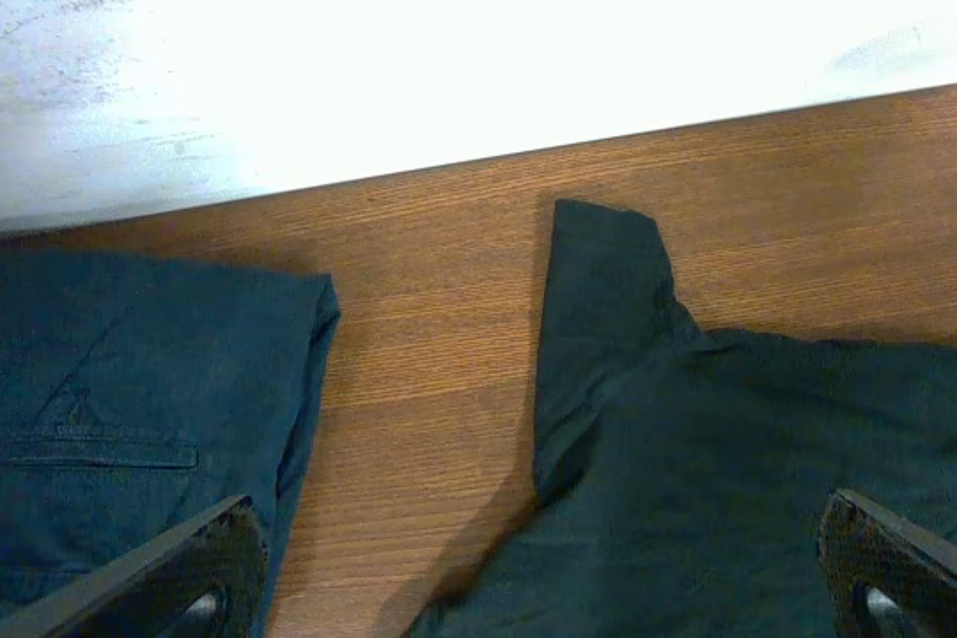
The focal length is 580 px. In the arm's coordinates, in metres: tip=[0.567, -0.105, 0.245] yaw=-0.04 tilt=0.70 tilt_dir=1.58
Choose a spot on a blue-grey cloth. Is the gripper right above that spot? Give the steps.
Blue-grey cloth: at (151, 355)
Spot straight below the gripper: (557, 479)
Offset right in the picture ~ -0.225 m
Offset up in the picture ~ 0.063 m
Picture right, in the arm's axes = (cos(yaw), sin(yaw)) = (cos(-0.04), sin(-0.04)) = (0.999, -0.040)
Picture up, in the arm's axes = (-sin(yaw), cos(yaw)) = (0.040, 0.999)
Move = offset right * picture right + offset up * picture up = -0.225 * (0.999, -0.040) + 0.063 * (0.040, 0.999) = (-0.222, 0.072) m
New position = tip + move = (0.567, -0.105) + (-0.222, 0.072) = (0.345, -0.033) m
Distance to move = sqrt((-0.222)**2 + 0.072**2) = 0.233 m
Lined up (within 0.02 m)? 0.233 >= 0.02, so no
